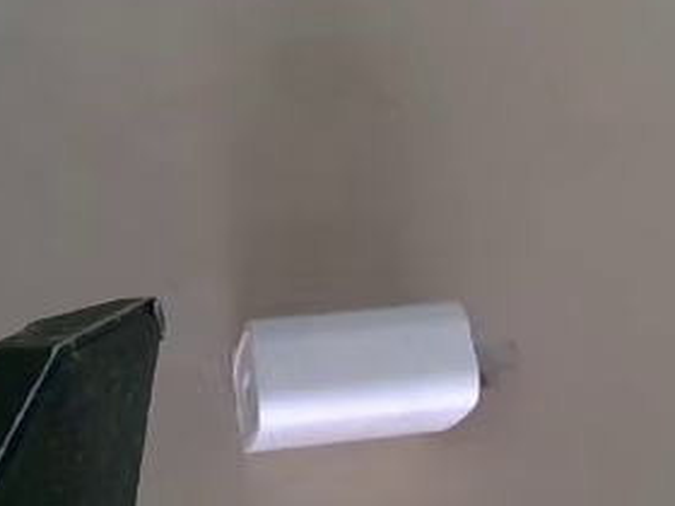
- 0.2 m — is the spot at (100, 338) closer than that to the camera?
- Yes
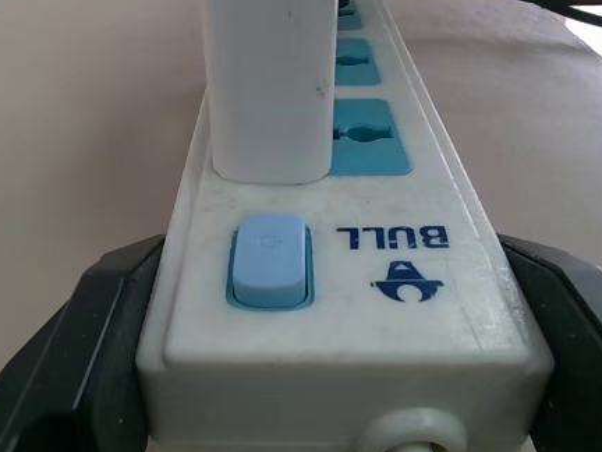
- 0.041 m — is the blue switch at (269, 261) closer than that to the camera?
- No
